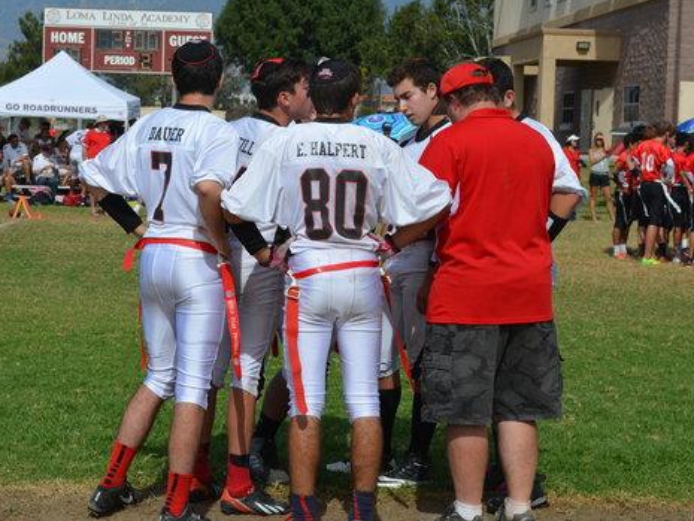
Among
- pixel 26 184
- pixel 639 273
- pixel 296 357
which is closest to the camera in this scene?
pixel 296 357

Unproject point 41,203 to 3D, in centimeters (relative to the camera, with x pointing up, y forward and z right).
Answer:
(128, 2929, -691)

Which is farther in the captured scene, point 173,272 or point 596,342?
point 596,342

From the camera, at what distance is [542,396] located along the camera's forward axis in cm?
595

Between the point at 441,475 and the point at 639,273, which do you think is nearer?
the point at 441,475

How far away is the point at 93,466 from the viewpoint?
6.91 meters

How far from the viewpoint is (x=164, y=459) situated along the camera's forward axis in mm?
7231

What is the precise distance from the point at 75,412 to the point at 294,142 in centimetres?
334

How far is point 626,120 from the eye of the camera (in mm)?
40550

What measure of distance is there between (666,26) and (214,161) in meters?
32.5

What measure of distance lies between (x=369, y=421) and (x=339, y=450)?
1804 millimetres

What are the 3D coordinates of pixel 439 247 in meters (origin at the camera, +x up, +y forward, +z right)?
(0.06, 5.89, 0.42)

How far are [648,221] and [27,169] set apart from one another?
15811 mm

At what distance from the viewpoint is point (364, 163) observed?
5586 mm

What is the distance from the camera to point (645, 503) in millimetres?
6490

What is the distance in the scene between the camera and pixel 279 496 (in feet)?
21.7

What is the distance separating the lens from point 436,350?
5824 mm

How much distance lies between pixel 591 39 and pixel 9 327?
31.9 metres

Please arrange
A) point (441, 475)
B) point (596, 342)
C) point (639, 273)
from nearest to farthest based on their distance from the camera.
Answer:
point (441, 475)
point (596, 342)
point (639, 273)

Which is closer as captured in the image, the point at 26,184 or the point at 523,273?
the point at 523,273

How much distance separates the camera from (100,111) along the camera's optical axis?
30416mm

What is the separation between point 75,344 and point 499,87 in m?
5.62

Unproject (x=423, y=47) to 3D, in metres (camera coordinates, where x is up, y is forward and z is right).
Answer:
(11.65, 71.07, 4.15)
